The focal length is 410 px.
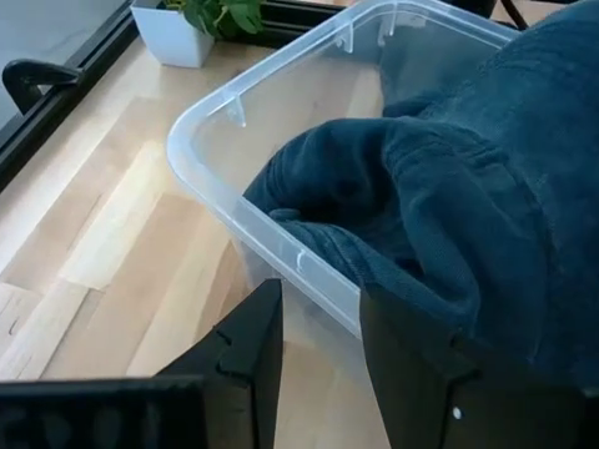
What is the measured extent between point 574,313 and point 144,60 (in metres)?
0.464

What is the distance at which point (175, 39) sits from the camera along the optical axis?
410mm

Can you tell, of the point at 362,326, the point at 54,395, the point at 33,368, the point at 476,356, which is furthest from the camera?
the point at 33,368

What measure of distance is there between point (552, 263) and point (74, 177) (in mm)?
364

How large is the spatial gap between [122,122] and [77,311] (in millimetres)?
198

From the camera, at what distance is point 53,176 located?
35.6cm

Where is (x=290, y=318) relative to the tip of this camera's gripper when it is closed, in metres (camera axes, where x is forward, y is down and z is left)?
(0.174, 0.046, 0.014)

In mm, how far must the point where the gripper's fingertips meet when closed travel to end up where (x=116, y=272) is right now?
243

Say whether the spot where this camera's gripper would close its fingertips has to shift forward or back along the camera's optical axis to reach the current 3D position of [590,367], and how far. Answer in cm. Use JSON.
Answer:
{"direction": "forward", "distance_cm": 3.9}

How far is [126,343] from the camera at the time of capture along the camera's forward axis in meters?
0.273

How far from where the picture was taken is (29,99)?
1.323ft

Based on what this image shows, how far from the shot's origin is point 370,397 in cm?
25.5

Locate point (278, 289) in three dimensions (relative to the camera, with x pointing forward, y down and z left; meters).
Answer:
(0.099, 0.016, 0.005)

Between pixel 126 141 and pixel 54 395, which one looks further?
pixel 126 141

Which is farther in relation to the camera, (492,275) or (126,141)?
(126,141)

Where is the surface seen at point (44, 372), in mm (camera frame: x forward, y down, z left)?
(261, 98, 170)

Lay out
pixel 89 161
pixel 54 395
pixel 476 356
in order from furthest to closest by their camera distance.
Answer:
pixel 89 161, pixel 476 356, pixel 54 395

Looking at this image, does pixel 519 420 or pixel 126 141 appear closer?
pixel 519 420

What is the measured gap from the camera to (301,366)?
265 mm

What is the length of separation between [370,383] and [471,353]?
8.17 inches

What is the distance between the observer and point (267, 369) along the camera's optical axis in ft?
0.251

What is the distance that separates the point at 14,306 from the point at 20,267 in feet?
0.108

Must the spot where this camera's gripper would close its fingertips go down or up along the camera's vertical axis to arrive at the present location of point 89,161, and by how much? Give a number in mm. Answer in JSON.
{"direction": "up", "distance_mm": 78}

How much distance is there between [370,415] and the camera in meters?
0.249

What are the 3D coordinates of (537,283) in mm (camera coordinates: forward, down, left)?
(148, 22, -86)

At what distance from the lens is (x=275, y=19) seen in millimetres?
483

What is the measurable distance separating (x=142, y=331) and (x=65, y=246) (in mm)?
103
